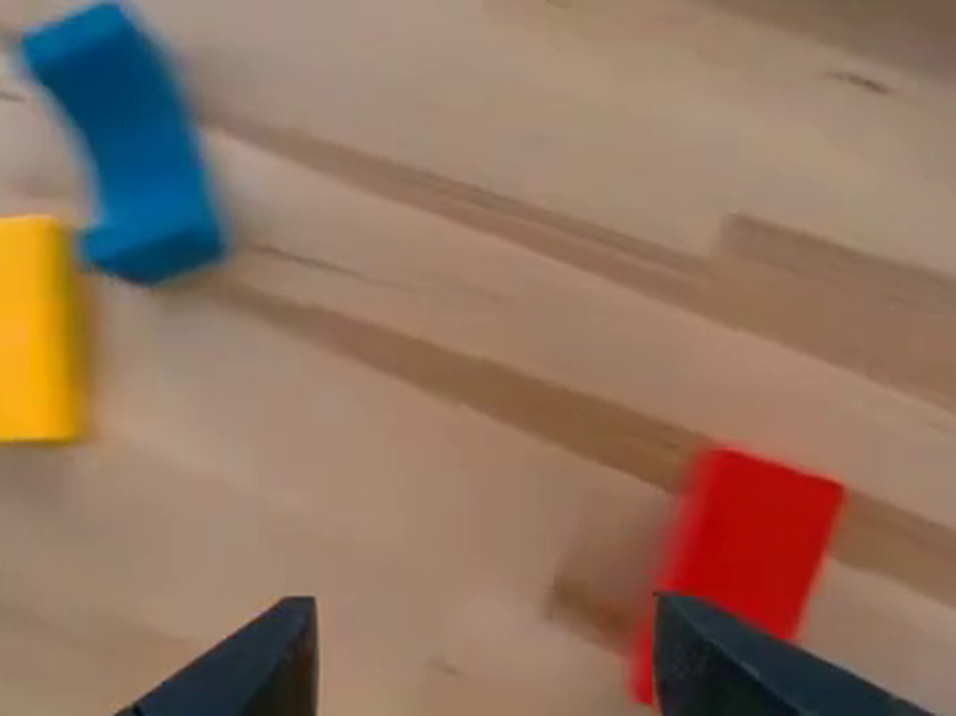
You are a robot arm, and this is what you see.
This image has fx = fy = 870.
Tapping the red block at (744, 560) on its left edge sends it which way, toward the centre or away from the centre of the image?
away from the centre
Of the two upright gridlines in a rule-of-thirds overlay, which one, left or right, is more distant from the yellow block at (19, 360)?
right
If a tool must reach the blue block at (91, 54) from the side not facing the red block at (744, 560), is that right or left, from the camera's view?
left
